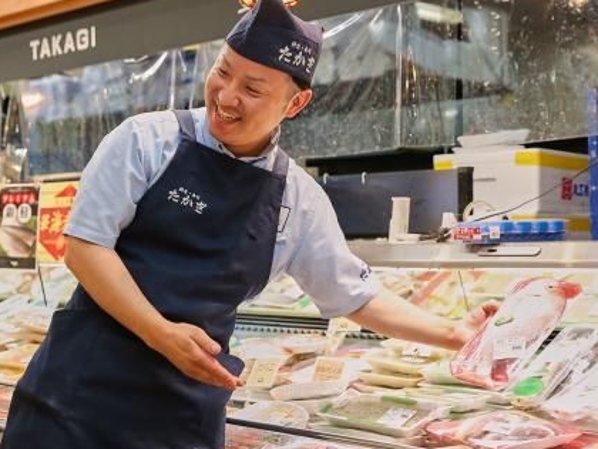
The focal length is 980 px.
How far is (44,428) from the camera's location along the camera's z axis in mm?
2110

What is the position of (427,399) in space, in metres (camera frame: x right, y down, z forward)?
(0.34, 0.46, 2.56)

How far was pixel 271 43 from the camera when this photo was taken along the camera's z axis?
204 cm

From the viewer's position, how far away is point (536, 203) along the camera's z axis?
433 cm

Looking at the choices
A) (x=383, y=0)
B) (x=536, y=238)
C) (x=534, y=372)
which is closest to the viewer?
(x=534, y=372)

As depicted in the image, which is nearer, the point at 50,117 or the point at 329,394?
the point at 329,394

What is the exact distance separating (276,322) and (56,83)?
403 centimetres

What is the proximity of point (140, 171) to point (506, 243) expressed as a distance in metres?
1.29

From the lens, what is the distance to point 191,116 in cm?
223

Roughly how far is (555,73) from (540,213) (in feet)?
3.10

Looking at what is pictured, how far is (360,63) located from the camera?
558cm

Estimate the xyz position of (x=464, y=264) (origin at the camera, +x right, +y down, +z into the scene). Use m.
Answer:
(0.51, 0.12, 3.03)

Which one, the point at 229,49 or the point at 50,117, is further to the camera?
the point at 50,117

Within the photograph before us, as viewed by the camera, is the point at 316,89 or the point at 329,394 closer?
the point at 329,394

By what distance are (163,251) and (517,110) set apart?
3.36 meters

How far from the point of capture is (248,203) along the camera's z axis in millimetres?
2179

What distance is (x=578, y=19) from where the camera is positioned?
4.89m

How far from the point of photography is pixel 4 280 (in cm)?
434

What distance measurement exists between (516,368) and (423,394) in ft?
1.01

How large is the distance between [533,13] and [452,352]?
2730mm

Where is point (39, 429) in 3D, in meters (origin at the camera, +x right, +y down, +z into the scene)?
(-0.57, 0.45, 2.12)

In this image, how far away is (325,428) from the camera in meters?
2.38

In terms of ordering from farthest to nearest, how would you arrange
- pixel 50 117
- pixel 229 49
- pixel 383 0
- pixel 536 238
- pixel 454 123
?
pixel 50 117
pixel 454 123
pixel 383 0
pixel 536 238
pixel 229 49
